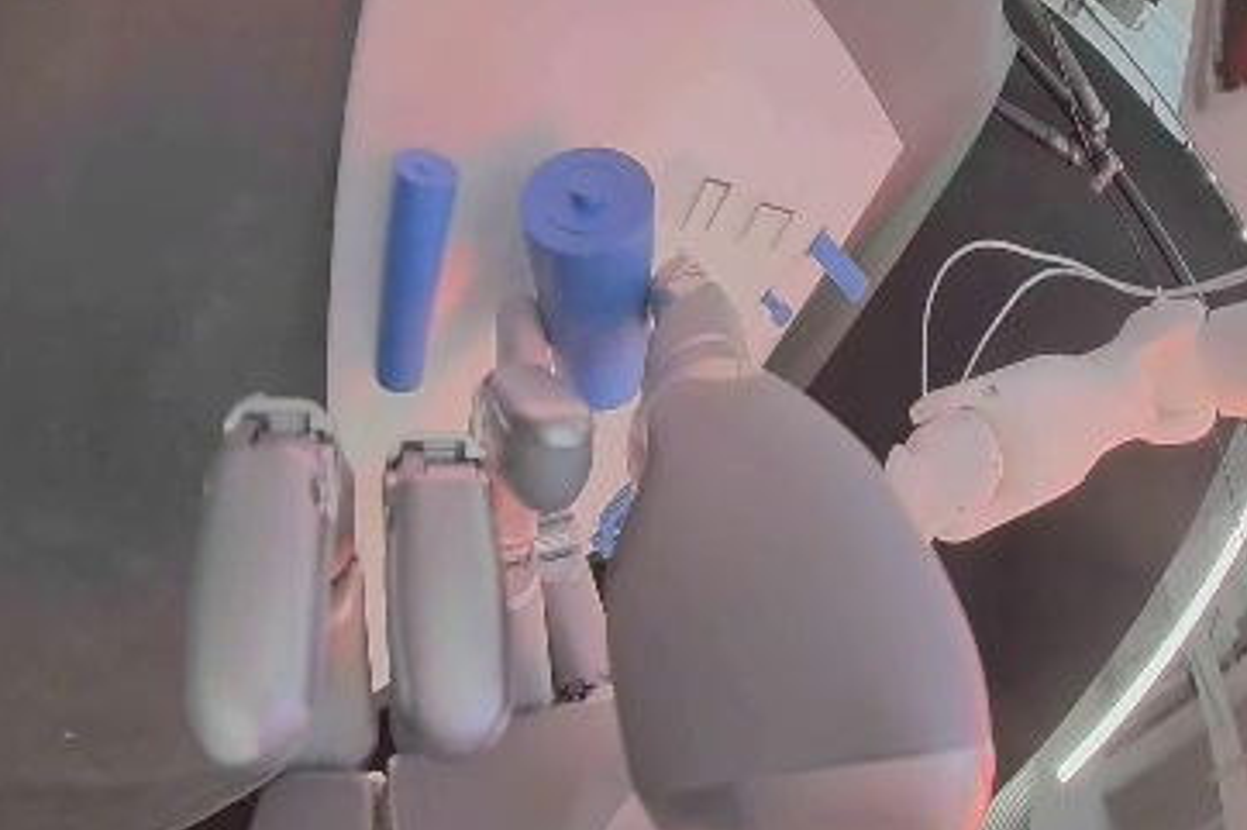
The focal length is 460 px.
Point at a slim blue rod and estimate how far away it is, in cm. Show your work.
Location: (421, 270)
Edges: (401, 392), (428, 152)
Span in the image = sqrt((428 - 401)**2 + (392 - 152)**2) = 242 px
Physical span ~ 4.9 cm
Depth = focal length * physical span / span in the image = 460 * 4.9 / 242 = 9.3 cm
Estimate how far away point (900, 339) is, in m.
0.72
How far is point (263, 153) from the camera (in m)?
0.07
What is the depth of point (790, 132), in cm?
19.1
